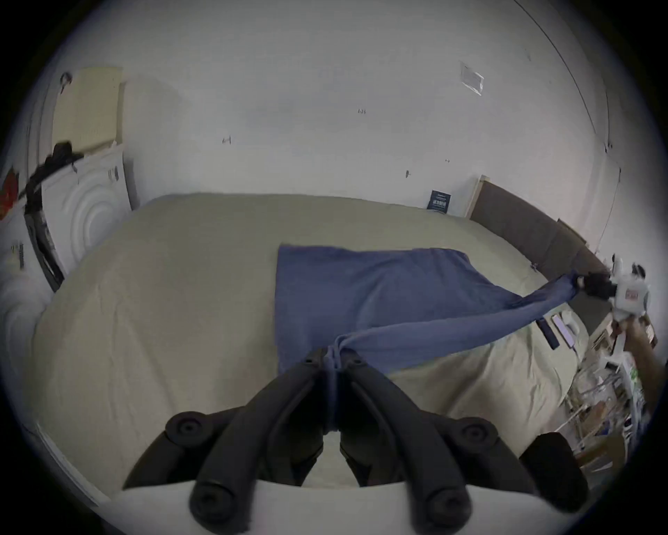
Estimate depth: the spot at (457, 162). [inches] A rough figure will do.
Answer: 39 inches
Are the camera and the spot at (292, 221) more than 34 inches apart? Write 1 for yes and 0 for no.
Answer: 0
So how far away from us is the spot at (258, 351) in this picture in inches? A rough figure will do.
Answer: 10 inches
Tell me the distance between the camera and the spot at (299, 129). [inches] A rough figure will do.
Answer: 31 inches
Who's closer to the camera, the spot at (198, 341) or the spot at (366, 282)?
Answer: the spot at (198, 341)
